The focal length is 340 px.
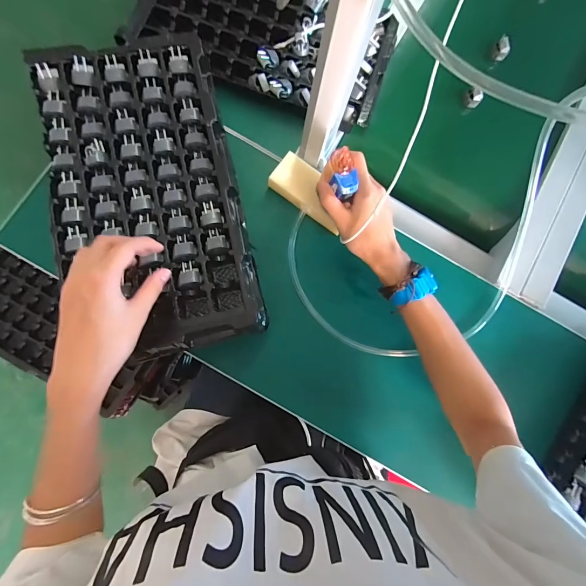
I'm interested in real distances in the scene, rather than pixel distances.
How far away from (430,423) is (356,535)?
267 mm

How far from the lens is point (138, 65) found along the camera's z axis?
0.398 metres

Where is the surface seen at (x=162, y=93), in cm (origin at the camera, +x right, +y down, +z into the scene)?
(-15.5, -23.7, 40.0)

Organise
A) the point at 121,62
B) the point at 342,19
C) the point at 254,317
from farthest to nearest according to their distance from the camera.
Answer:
the point at 121,62 > the point at 254,317 > the point at 342,19

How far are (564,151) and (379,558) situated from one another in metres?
0.636

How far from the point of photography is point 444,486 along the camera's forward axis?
1.433ft

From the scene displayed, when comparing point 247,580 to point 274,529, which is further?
point 274,529

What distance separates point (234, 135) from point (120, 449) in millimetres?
936

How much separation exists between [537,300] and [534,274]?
0.038 metres

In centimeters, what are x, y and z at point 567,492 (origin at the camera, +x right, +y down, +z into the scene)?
(33.3, 24.2, 40.6)

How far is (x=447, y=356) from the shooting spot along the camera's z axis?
1.252 ft

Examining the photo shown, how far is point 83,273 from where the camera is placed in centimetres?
28.0

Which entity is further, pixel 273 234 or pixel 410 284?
pixel 273 234

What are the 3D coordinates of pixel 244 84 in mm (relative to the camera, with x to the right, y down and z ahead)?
(-69, -297, 482)

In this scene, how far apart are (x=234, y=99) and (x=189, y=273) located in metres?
0.287

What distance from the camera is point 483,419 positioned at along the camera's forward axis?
1.197 feet

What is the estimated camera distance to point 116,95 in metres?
0.396

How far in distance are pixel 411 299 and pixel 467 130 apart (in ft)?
1.186

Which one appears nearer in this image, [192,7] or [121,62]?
[121,62]

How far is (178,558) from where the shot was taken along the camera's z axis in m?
0.214

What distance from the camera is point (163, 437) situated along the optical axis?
0.521m

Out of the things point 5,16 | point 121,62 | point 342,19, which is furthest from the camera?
point 5,16

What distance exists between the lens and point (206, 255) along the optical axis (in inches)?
14.84
